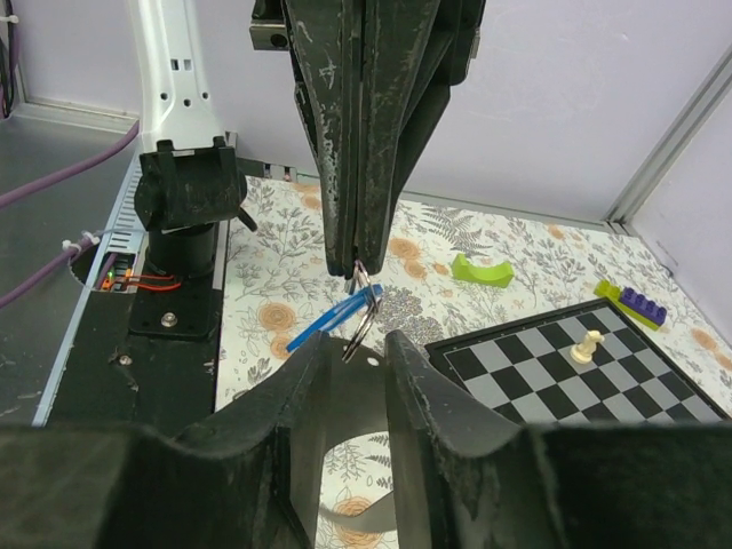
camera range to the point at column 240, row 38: 66.1 centimeters
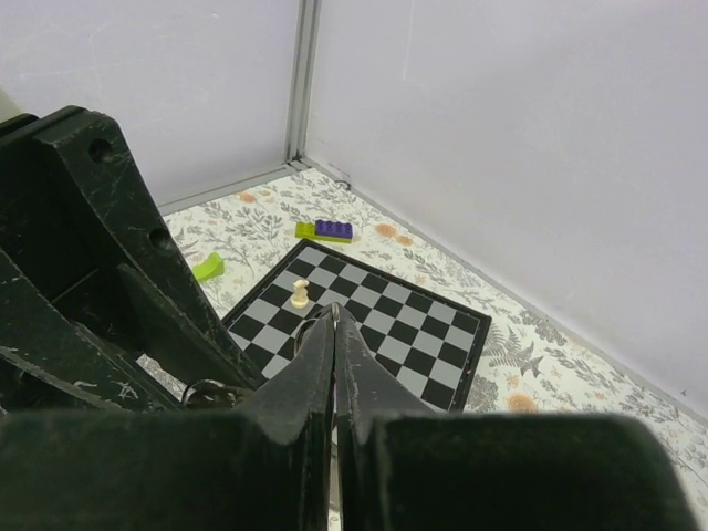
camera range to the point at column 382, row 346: 62.1 centimeters
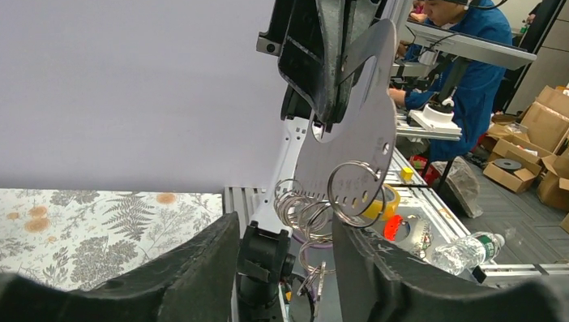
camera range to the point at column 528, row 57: 84.0 centimeters
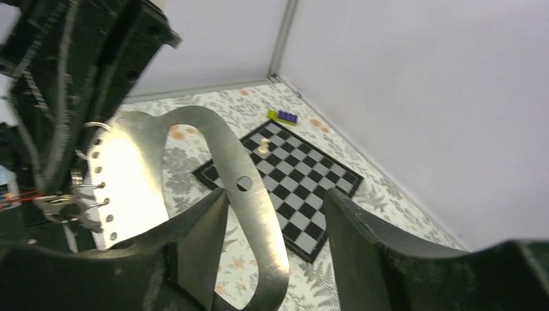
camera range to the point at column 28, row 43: 17.6 centimeters
